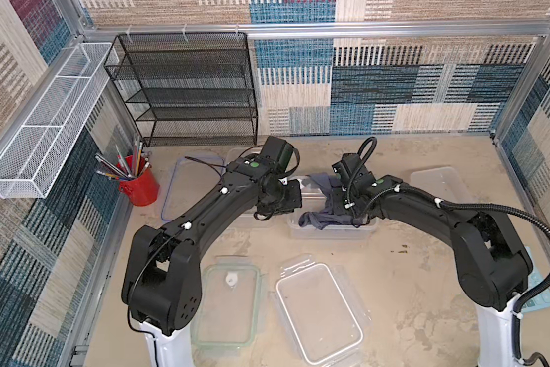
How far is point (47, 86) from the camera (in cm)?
79.7
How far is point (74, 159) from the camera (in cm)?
93.2
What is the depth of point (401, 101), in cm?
117.3
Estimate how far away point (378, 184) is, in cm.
73.4
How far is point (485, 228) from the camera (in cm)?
58.2
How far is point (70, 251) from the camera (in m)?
0.903
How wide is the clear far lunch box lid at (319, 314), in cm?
22.3
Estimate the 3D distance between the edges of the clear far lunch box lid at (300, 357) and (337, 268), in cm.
22.1
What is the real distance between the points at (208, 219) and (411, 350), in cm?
56.4
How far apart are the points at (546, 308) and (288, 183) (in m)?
0.662
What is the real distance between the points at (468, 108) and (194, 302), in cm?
102.3
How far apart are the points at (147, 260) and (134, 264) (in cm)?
2.2
